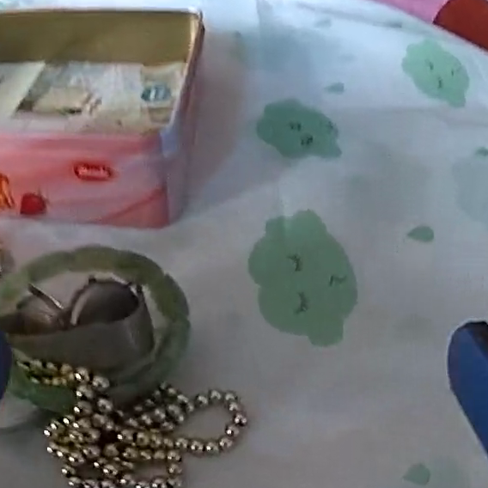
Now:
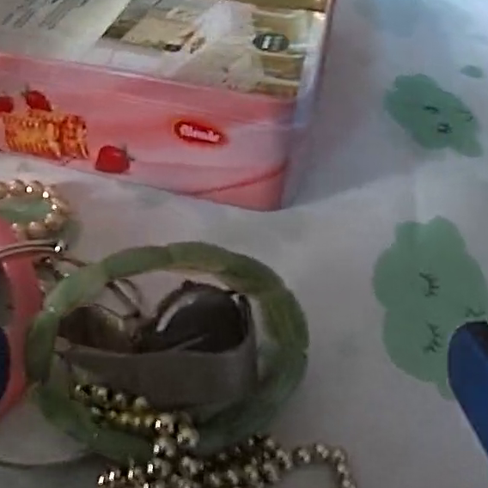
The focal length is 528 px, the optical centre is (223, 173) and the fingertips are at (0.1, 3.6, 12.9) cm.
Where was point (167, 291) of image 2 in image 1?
[77, 287]
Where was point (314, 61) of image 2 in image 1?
[178, 101]
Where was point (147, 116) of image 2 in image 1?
[53, 165]
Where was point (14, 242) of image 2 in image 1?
out of view
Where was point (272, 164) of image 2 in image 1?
[153, 188]
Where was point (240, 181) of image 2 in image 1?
[131, 206]
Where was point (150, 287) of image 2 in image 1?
[63, 286]
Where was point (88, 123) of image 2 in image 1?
[10, 177]
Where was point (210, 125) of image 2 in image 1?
[100, 163]
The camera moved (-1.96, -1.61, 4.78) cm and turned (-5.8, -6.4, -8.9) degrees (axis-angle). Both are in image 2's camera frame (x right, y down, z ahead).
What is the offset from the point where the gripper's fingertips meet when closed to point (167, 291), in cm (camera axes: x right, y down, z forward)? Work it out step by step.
In image 1: (77, 287)
Lens distortion: small
Without the rotation = (77, 287) rotated by (5.8, 6.4, 8.9) degrees = (129, 212)
Shift in y = 212 - 291 = -79 px
Pixels from centre = 212 - 173 = 39 px
Depth = (focal length × move down - pixels from centre × move ahead) / shift = (528 × (-1.61) - 39 × 4.78) / (-79) = (-850.08 - 186.42) / (-79) = -1036.5 / (-79) = 13.1 cm
Right of the camera = (x - centre x) × depth / focal length = (167 - 223) × 13.1 / 528 = -1.4 cm
Down from the camera = (y - centre y) × depth / focal length = (291 - 173) × 13.1 / 528 = 2.9 cm
Offset = (right, down, depth) - fingertips = (-1.4, 2.9, 13.1) - (0.1, 3.6, 12.9) = (-1.5, -0.7, 0.2) cm
Would closing now pinch that exact spot? yes
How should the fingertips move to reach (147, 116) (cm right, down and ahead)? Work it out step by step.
In image 1: (53, 165)
Lens distortion: too large to triangulate
Depth ≈ 17.0 cm
Right of the camera = (x - centre x) × depth / focal length = (147 - 223) × 17.0 / 528 = -2.4 cm
Down from the camera = (y - centre y) × depth / focal length = (116 - 173) × 17.0 / 528 = -1.8 cm
Offset = (right, down, depth) - fingertips = (-2.4, -1.8, 17.0) - (0.1, 3.6, 12.9) = (-2.5, -5.4, 4.1) cm
Would closing now pinch that exact spot? no
